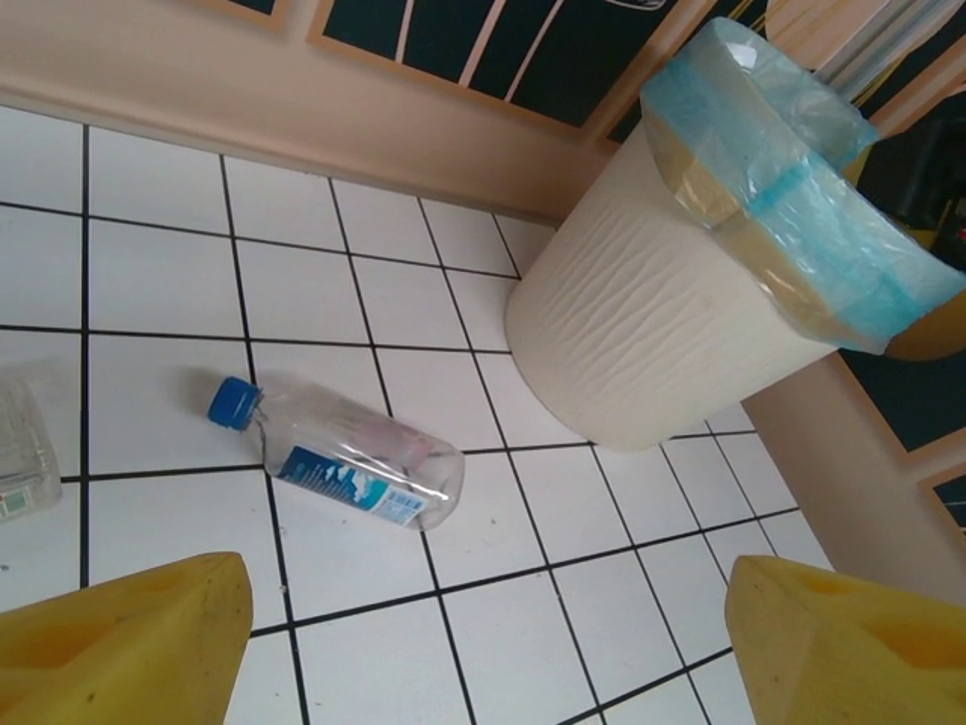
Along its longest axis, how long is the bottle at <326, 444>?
6.5 in

